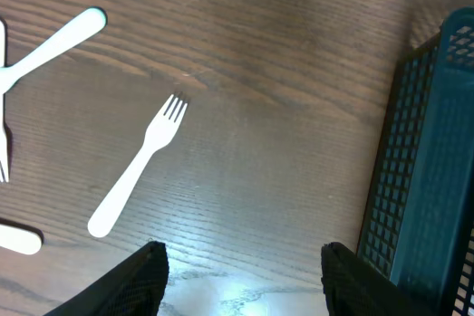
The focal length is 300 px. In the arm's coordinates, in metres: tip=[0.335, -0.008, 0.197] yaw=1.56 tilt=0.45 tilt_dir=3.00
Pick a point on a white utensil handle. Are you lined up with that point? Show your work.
White utensil handle: at (106, 215)
Where the gripper would land: (226, 184)
Error right in the image ≈ -0.121 m
Error up in the image ≈ -0.030 m
Image right, in the arm's axes = (cos(yaw), sin(yaw)) = (cos(1.56), sin(1.56)) = (0.011, 1.000)
Image up, in the arm's axes = (-sin(yaw), cos(yaw)) = (-1.000, 0.011)
Move = error right × image right + error up × image up = -0.121 × (0.011, 1.000) + (-0.030) × (-1.000, 0.011) = (0.029, -0.121) m
Target = tip + move = (0.335, -0.008) + (0.029, -0.121) = (0.364, -0.129) m
Distance to move = √(0.029² + (-0.121)²) = 0.124 m
Lined up (within 0.02 m)? 0.124 ≥ 0.02, so no
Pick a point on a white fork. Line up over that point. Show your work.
White fork: at (162, 129)
Where the gripper would land: (226, 184)
Error right in the image ≈ -0.065 m
Error up in the image ≈ 0.056 m
Image right, in the arm's axes = (cos(yaw), sin(yaw)) = (cos(1.56), sin(1.56)) = (0.011, 1.000)
Image up, in the arm's axes = (-sin(yaw), cos(yaw)) = (-1.000, 0.011)
Move = error right × image right + error up × image up = -0.065 × (0.011, 1.000) + 0.056 × (-1.000, 0.011) = (-0.057, -0.064) m
Target = tip + move = (0.335, -0.008) + (-0.057, -0.064) = (0.278, -0.072) m
Distance to move = √((-0.057)² + (-0.064)²) = 0.086 m
Lined up before moving (within 0.02 m)? 0.086 ≥ 0.02, so no
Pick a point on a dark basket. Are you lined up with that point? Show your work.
Dark basket: at (444, 239)
Where the gripper would land: (226, 184)
Error right in the image ≈ 0.233 m
Error up in the image ≈ -0.056 m
Image right, in the arm's axes = (cos(yaw), sin(yaw)) = (cos(1.56), sin(1.56)) = (0.011, 1.000)
Image up, in the arm's axes = (-sin(yaw), cos(yaw)) = (-1.000, 0.011)
Move = error right × image right + error up × image up = 0.233 × (0.011, 1.000) + (-0.056) × (-1.000, 0.011) = (0.059, 0.232) m
Target = tip + move = (0.335, -0.008) + (0.059, 0.232) = (0.394, 0.224) m
Distance to move = √(0.059² + 0.232²) = 0.239 m
Lined up (within 0.02 m)? 0.239 ≥ 0.02, so no
